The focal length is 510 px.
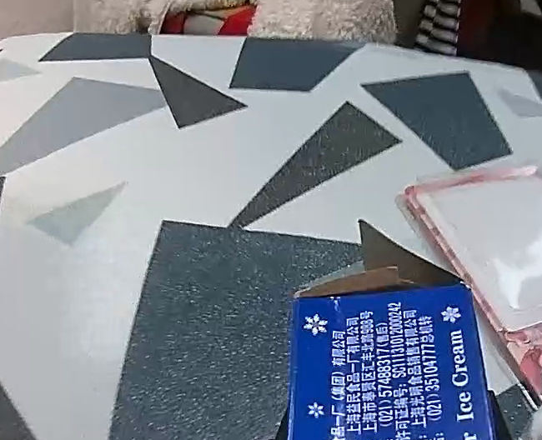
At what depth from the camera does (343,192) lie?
0.288 metres

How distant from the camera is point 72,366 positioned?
204 millimetres

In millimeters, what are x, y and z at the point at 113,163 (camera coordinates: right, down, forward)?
(-100, -36, 312)

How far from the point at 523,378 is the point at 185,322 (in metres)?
0.149

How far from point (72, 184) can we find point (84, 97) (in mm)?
113

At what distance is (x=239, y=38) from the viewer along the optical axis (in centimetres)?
46.6

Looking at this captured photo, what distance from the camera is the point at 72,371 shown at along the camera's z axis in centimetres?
20.2

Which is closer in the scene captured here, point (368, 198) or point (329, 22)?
point (368, 198)

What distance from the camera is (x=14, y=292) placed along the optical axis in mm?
234

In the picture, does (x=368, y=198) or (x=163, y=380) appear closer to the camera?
(x=163, y=380)

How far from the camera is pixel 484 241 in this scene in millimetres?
257

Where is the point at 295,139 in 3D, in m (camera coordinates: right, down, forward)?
(0.015, -0.052, 0.330)

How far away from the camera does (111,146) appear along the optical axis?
32.7 centimetres

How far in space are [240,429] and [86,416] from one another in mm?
64

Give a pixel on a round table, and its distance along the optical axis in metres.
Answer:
(76, 236), 0.264 metres

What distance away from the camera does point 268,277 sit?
0.790 ft

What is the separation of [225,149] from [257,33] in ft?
1.138

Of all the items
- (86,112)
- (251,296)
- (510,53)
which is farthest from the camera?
(510,53)
